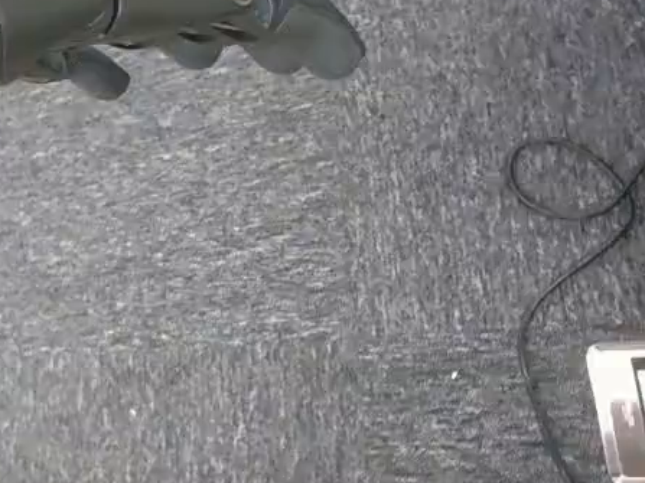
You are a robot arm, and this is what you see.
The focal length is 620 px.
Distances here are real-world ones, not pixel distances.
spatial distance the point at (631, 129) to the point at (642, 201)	0.063 m
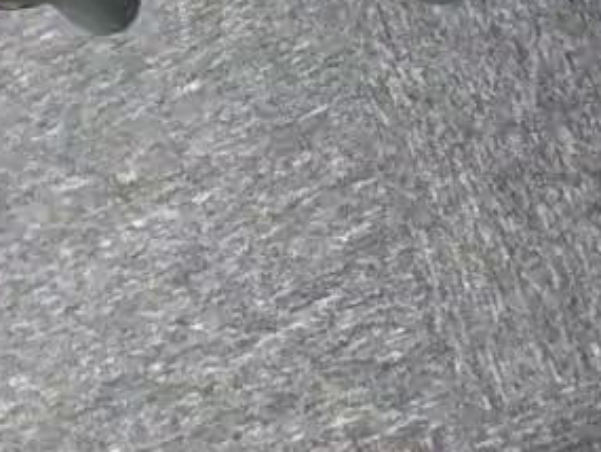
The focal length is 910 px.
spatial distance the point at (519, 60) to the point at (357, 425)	0.264 m
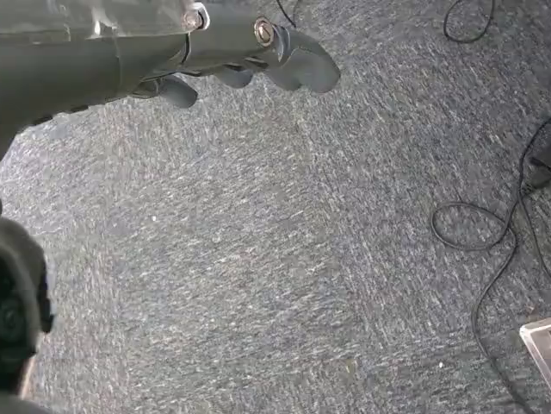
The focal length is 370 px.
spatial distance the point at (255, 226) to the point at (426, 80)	0.368 m
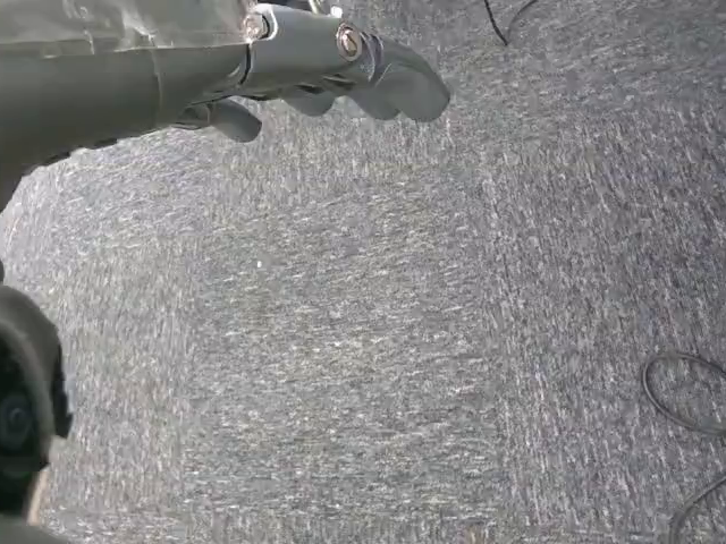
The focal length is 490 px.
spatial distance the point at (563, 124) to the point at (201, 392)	0.616 m
